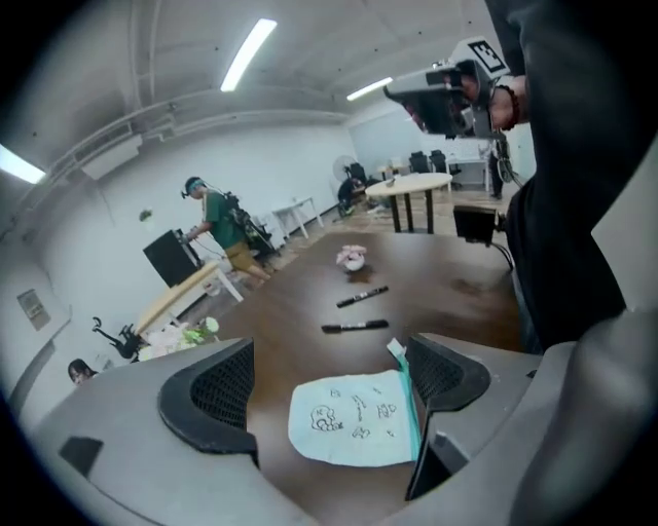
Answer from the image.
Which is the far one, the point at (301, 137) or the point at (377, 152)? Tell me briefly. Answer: The point at (377, 152), by depth.
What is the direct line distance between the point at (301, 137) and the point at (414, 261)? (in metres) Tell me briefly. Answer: About 4.50m.
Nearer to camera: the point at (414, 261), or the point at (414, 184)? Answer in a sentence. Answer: The closer one is the point at (414, 261).
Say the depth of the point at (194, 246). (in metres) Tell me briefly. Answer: Approximately 2.22m.
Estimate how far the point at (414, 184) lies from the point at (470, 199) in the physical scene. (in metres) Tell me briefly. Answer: Estimated: 2.29m.
